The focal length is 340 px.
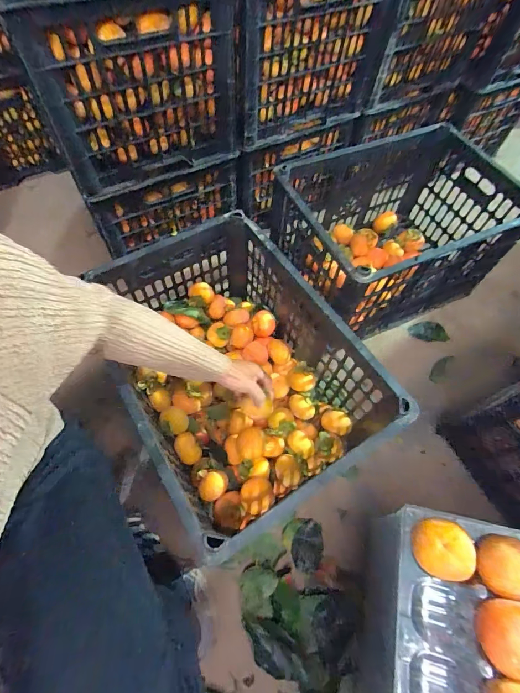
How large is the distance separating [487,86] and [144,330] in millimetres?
1214

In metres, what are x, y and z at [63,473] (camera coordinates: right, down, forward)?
(-0.227, 0.146, 0.399)

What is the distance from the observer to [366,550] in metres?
0.663

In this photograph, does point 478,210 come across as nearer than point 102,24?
No

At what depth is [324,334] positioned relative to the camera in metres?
0.615

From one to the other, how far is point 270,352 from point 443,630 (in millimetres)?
495

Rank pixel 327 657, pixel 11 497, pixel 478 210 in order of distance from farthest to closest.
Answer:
pixel 478 210, pixel 327 657, pixel 11 497

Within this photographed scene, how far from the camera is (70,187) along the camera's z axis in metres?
1.142

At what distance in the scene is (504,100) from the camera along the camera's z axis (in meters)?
1.069

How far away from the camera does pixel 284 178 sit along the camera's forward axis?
2.421ft

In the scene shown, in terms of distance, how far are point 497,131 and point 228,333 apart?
1.234 meters

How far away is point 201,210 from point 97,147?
284mm

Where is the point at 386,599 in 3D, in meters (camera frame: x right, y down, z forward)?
(0.213, 0.428, 0.603)

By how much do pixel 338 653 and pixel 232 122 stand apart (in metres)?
0.991

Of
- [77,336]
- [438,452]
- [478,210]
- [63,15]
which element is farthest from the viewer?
[478,210]

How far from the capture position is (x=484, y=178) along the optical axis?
83.6 centimetres

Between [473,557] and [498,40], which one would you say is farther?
[498,40]

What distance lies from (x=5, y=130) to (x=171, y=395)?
0.958m

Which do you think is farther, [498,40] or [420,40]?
[498,40]

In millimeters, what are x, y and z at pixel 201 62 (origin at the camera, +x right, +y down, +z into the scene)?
(-104, -506, 592)

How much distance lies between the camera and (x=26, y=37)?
449 millimetres

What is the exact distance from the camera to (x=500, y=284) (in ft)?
3.269

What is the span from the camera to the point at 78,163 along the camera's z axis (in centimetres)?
62.6
